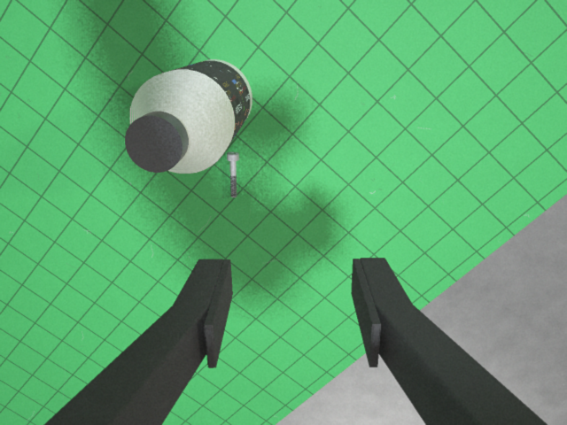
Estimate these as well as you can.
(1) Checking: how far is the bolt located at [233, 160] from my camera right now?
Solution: 15.3 inches
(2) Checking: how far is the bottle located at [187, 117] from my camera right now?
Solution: 9.5 inches
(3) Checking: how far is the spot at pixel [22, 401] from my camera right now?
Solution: 20.9 inches
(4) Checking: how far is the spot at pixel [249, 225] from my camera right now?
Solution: 16.7 inches
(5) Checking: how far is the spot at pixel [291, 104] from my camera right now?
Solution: 14.9 inches
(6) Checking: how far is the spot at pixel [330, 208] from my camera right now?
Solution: 16.3 inches
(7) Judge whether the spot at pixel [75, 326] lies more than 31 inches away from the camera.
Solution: Nope
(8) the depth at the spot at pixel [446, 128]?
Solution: 14.9 inches
